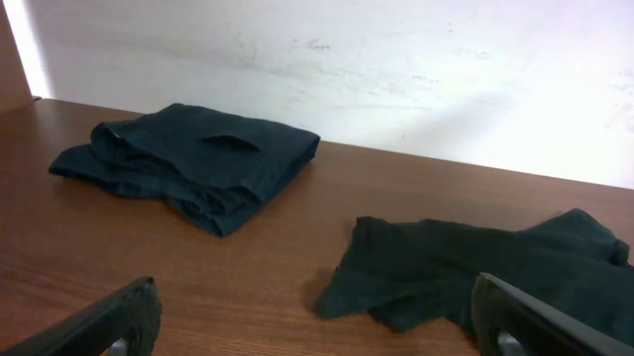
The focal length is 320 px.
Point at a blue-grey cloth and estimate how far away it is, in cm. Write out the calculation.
Position in the image: (201, 157)
Opposite edges: (94, 127), (281, 189)
Apparent span = √((281 - 94)² + (189 - 127)²) = 197 px
Real span ≈ 23.8 cm
Distance from the camera = focal length × real span / apparent span = 320 × 23.8 / 197 = 38.7 cm
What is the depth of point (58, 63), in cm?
59.3
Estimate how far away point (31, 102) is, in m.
0.60
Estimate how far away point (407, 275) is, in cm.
33.7
